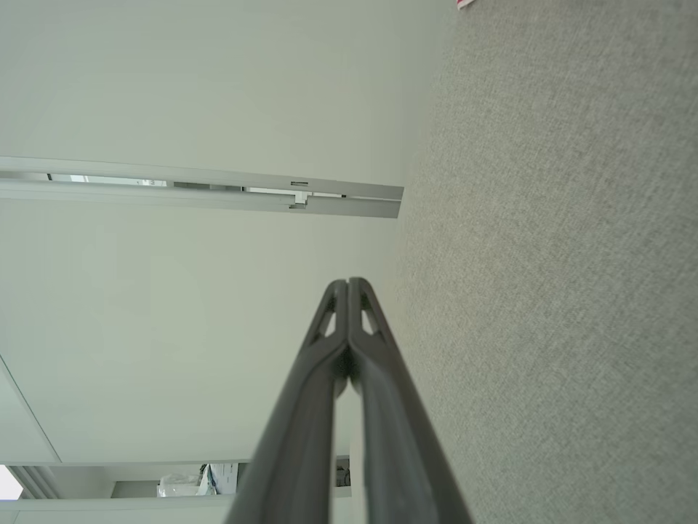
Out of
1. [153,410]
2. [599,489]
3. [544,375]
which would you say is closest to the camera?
[599,489]

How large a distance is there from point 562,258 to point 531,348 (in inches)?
2.04

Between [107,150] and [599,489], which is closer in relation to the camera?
[599,489]

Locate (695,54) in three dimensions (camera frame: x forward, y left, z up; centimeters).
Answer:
(12.2, -12.1, 7.3)

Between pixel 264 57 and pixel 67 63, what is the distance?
1.117 ft

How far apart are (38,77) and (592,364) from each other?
86.6cm

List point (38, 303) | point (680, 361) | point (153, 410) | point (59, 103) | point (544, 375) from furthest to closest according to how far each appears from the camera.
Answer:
point (153, 410) → point (38, 303) → point (59, 103) → point (544, 375) → point (680, 361)

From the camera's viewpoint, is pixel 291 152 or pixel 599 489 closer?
pixel 599 489

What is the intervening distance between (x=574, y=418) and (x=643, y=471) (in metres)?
0.033

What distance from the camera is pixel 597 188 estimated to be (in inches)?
6.31

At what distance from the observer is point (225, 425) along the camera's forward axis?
1.171 m

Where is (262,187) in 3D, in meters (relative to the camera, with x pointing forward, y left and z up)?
(0.753, 0.184, 0.158)

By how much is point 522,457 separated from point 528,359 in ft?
0.177

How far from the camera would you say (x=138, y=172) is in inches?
27.69

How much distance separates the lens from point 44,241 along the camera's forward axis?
75.3cm

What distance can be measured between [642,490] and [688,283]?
0.082m

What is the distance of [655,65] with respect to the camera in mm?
136

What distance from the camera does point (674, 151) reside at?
0.424 ft

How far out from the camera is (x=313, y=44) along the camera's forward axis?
619 millimetres

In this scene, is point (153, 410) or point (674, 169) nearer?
point (674, 169)

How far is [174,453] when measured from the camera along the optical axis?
122.3cm

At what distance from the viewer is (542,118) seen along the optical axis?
0.195 metres

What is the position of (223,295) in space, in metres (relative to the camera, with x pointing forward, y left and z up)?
(0.889, 0.314, -0.083)
